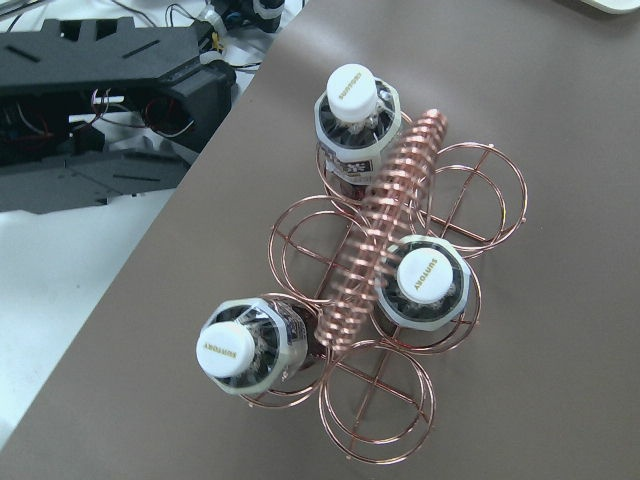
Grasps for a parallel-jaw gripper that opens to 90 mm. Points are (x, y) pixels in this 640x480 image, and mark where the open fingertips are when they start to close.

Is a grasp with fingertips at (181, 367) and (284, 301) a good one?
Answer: Yes

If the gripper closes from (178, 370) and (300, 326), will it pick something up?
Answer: Yes

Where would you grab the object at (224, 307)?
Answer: [[192, 300], [304, 366]]

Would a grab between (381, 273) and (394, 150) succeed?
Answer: No

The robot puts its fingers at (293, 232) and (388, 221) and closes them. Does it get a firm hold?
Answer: No

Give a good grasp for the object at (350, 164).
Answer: [[340, 213], [434, 211]]

